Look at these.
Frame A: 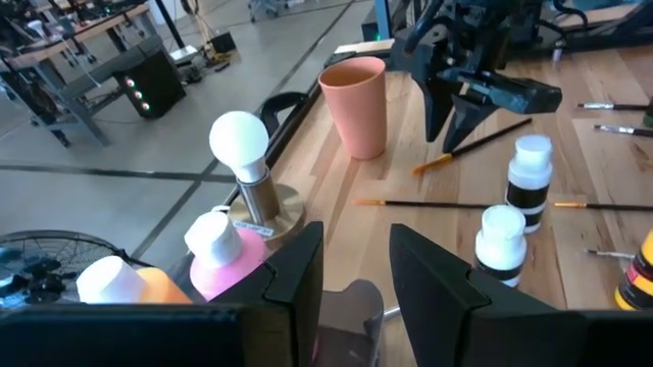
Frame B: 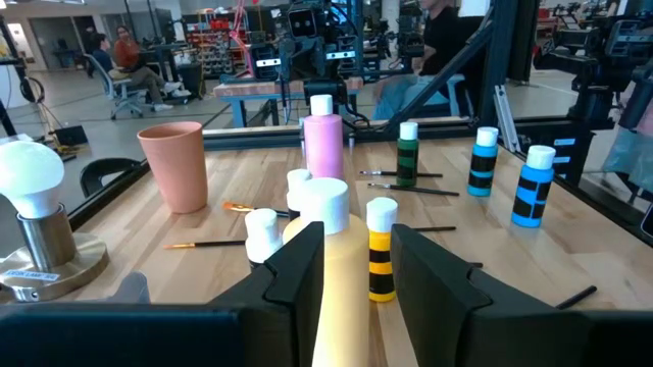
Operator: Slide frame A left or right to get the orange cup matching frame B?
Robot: Left
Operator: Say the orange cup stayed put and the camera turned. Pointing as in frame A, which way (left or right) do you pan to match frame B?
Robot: Right
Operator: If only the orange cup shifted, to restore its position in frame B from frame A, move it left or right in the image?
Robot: Left
